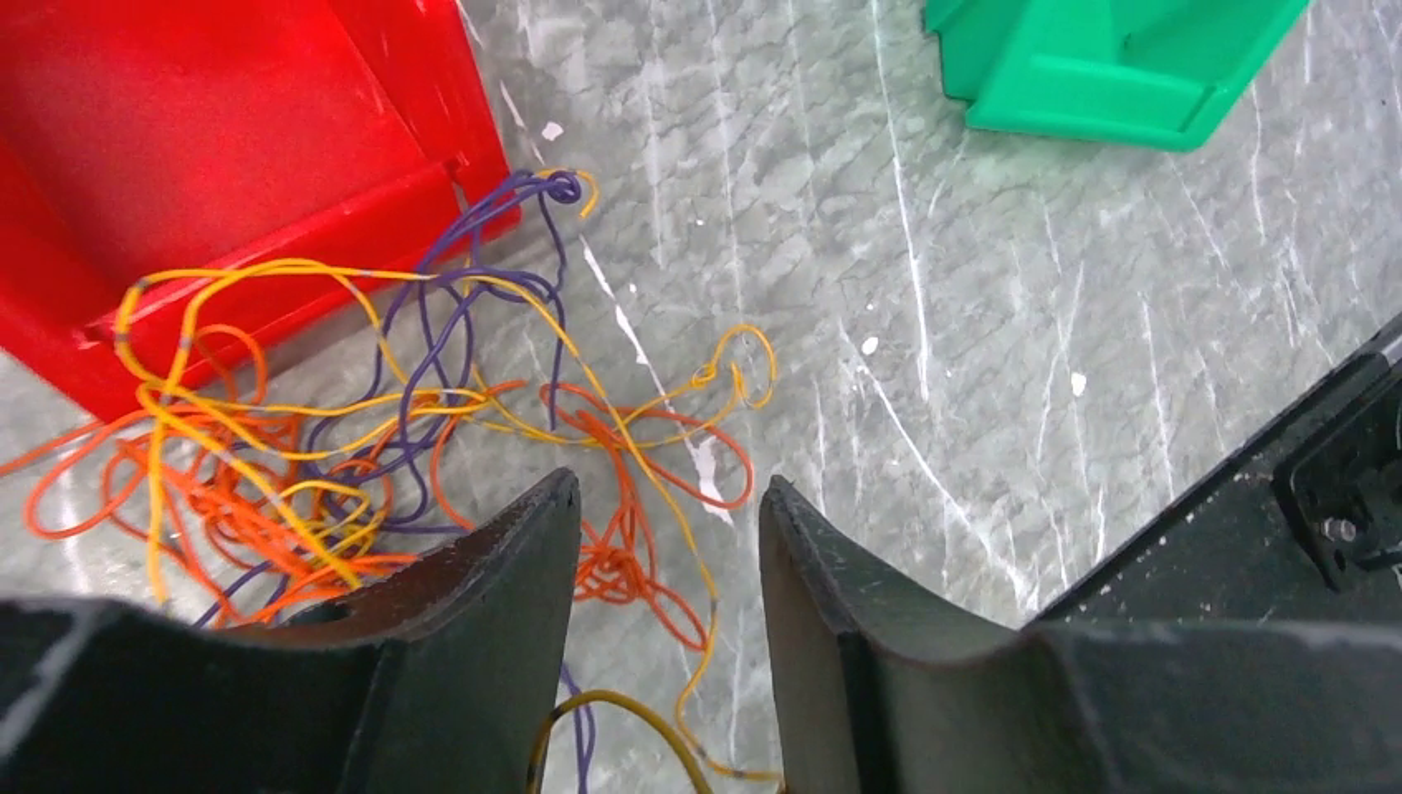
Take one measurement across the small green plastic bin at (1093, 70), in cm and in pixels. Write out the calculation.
True span ~ 12.1 cm
Edge pixels: (944, 75), (1254, 75)
Span in the image = 1254 - 944 = 310 px
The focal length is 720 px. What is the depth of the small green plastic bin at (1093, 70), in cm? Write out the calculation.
Distance from the camera = focal length * true span / span in the image = 720 * 12.1 / 310 = 28.1 cm
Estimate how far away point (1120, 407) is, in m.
0.321
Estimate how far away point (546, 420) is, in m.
0.238
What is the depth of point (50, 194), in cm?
19.8
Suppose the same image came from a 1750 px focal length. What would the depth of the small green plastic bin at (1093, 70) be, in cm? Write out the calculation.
Distance from the camera = focal length * true span / span in the image = 1750 * 12.1 / 310 = 68.3 cm
